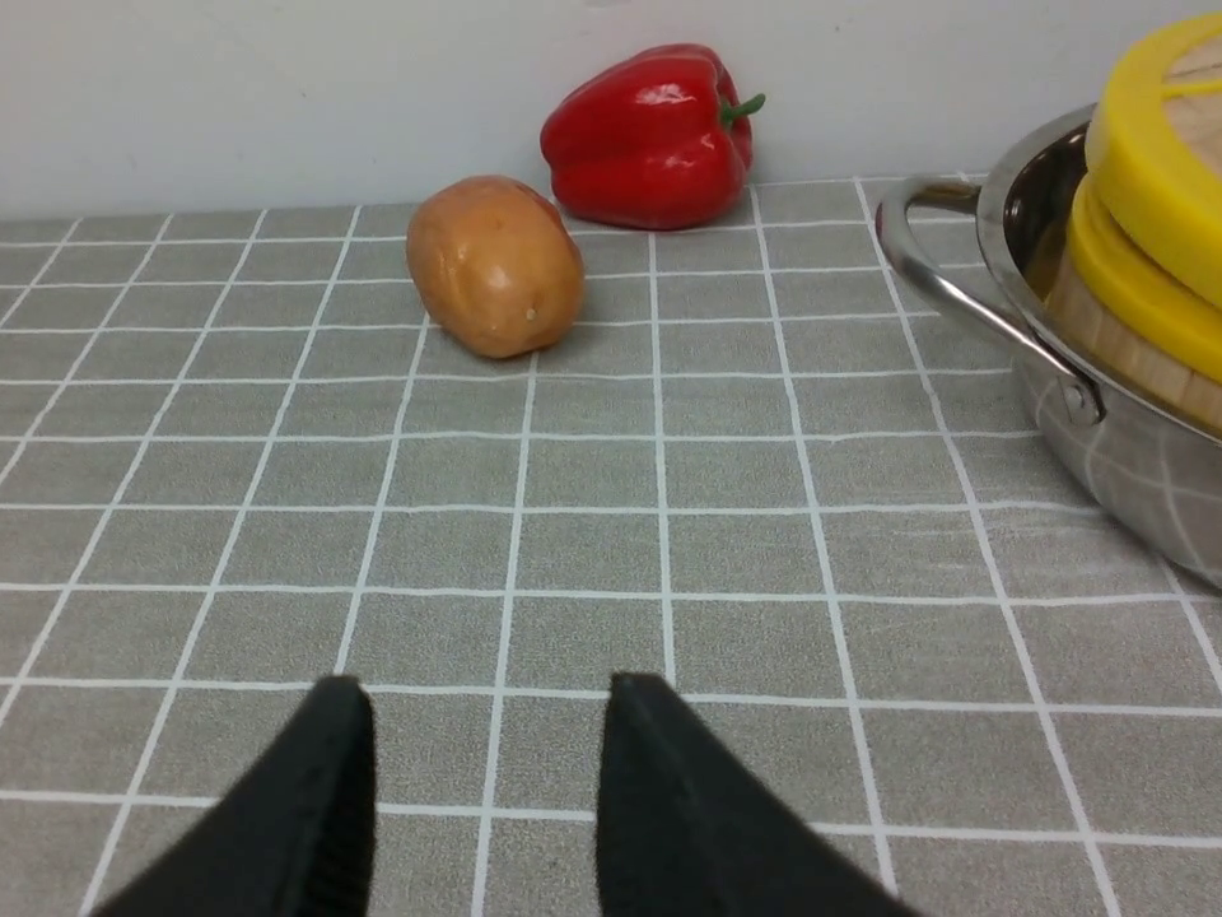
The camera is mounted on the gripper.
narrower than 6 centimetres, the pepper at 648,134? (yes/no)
no
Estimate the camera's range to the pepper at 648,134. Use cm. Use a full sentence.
The pepper at 648,134 appears at a camera distance of 48.2 centimetres.
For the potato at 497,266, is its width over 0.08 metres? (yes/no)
no
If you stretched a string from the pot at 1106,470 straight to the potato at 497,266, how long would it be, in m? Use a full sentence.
distance from the pot at 1106,470 to the potato at 497,266 is roughly 0.203 metres
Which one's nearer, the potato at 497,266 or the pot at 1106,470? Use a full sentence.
Comparing the potato at 497,266 with the pot at 1106,470, the nearer to the camera is the pot.
